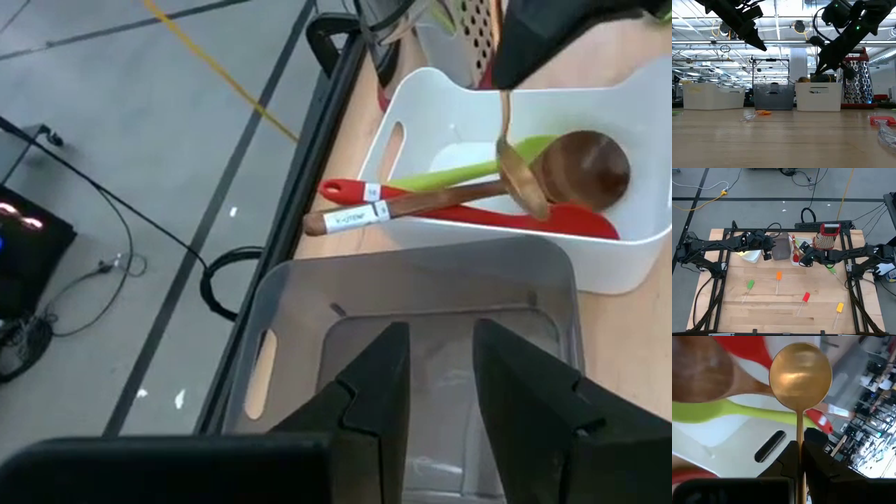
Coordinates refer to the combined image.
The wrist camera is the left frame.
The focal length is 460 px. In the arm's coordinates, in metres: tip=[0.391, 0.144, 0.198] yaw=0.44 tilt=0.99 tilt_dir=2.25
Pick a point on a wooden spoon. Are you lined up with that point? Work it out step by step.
Wooden spoon: pixel (580, 168)
Going straight down, the gripper lands at: (526, 469)
Gap right in the image ~ 0.069 m
Gap up in the image ~ 0.183 m
Image right, in the arm's axes = (cos(yaw), sin(yaw)) = (cos(0.44), sin(0.44)) = (0.905, 0.426)
Image up, in the arm's axes = (-sin(yaw), cos(yaw)) = (-0.426, 0.905)
Move = gap right * image right + gap up * image up = 0.069 * (0.905, 0.426) + 0.183 * (-0.426, 0.905) = (-0.016, 0.195) m
New position = tip + move = (0.391, 0.144) + (-0.016, 0.195) = (0.375, 0.339) m
Length of the move = sqrt((-0.016)**2 + 0.195**2) = 0.196 m
Lined up (within 0.02 m)? 0.196 >= 0.02, so no
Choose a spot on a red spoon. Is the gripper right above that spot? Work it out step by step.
Red spoon: pixel (503, 214)
Going straight down, the gripper lands at: (526, 469)
Gap right in the image ~ 0.014 m, after correcting for the viewing angle (in raw pixels, the point is left of the landing spot)
Gap up in the image ~ 0.137 m
Image right, in the arm's axes = (cos(yaw), sin(yaw)) = (cos(0.44), sin(0.44)) = (0.905, 0.426)
Image up, in the arm's axes = (-sin(yaw), cos(yaw)) = (-0.426, 0.905)
Move = gap right * image right + gap up * image up = 0.014 * (0.905, 0.426) + 0.137 * (-0.426, 0.905) = (-0.046, 0.130) m
New position = tip + move = (0.391, 0.144) + (-0.046, 0.130) = (0.345, 0.274) m
Length of the move = sqrt((-0.046)**2 + 0.130**2) = 0.138 m
Lined up (within 0.02 m)? 0.138 >= 0.02, so no
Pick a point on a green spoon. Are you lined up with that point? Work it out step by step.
Green spoon: pixel (482, 168)
Going straight down, the gripper lands at: (526, 469)
Gap right in the image ~ 0.005 m, after correcting for the viewing angle (in raw pixels, the point is left of the landing spot)
Gap up in the image ~ 0.184 m
Image right, in the arm's axes = (cos(yaw), sin(yaw)) = (cos(0.44), sin(0.44)) = (0.905, 0.426)
Image up, in the arm's axes = (-sin(yaw), cos(yaw)) = (-0.426, 0.905)
Move = gap right * image right + gap up * image up = 0.005 * (0.905, 0.426) + 0.184 * (-0.426, 0.905) = (-0.074, 0.169) m
New position = tip + move = (0.391, 0.144) + (-0.074, 0.169) = (0.317, 0.313) m
Length of the move = sqrt((-0.074)**2 + 0.169**2) = 0.184 m
Lined up (within 0.02 m)? 0.184 >= 0.02, so no
